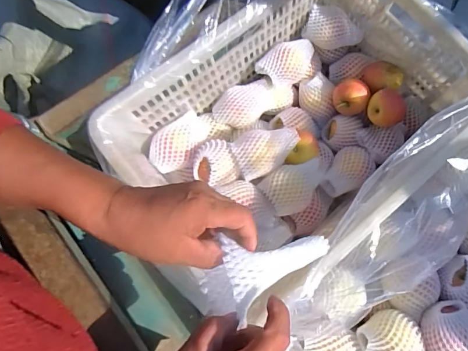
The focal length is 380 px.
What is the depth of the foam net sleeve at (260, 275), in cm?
35.2
